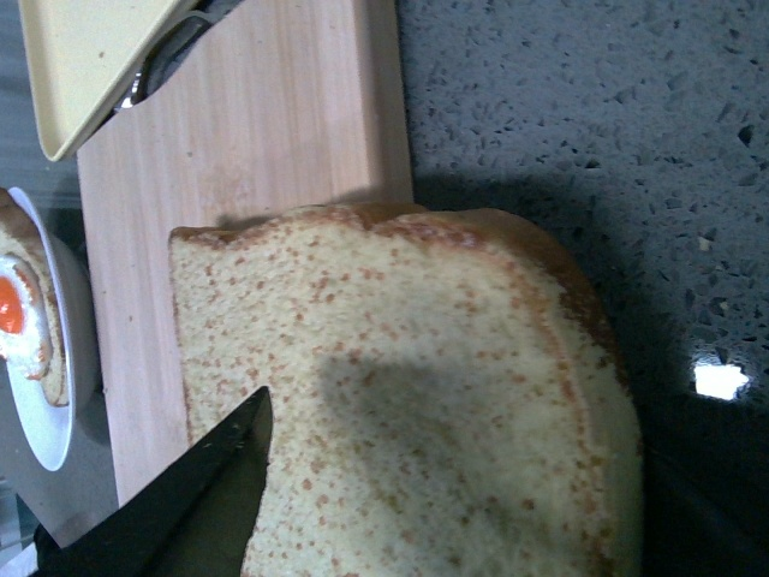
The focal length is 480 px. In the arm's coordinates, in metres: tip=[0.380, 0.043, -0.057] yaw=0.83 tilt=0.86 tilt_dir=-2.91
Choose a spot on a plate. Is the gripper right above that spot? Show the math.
Plate: pixel (46, 423)
Where the gripper would land: (422, 401)
Gap right in the image ≈ -0.389 m
Gap up in the image ≈ -0.111 m
Image right, in the arm's axes = (cos(yaw), sin(yaw)) = (cos(0.83), sin(0.83)) = (0.675, 0.738)
Image up, in the arm's axes = (-sin(yaw), cos(yaw)) = (-0.738, 0.675)
Move = gap right × image right + gap up × image up = -0.389 × (0.675, 0.738) + (-0.111) × (-0.738, 0.675) = (-0.181, -0.362) m
New position = tip + move = (0.380, 0.043) + (-0.181, -0.362) = (0.199, -0.319) m
Length of the move = √((-0.181)² + (-0.362)²) = 0.405 m
Lined up (within 0.02 m)? 0.405 ≥ 0.02, so no
